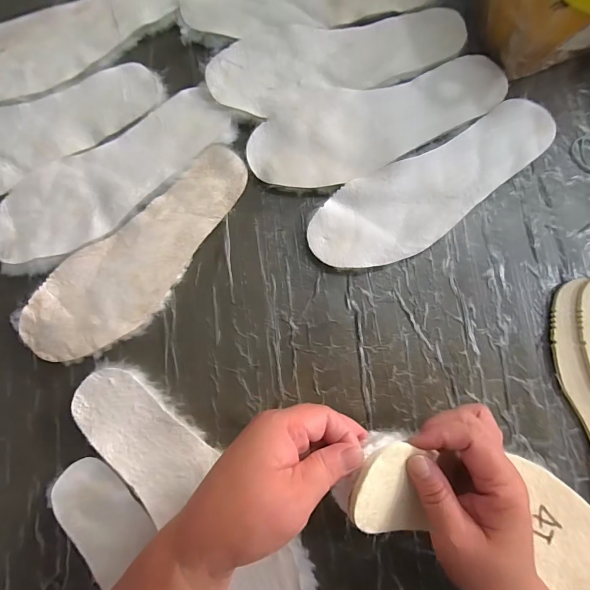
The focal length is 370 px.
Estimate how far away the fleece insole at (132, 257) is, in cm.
34.2
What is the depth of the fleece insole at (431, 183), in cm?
34.9
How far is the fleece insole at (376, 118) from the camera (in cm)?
35.9
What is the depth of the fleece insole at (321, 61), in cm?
36.3
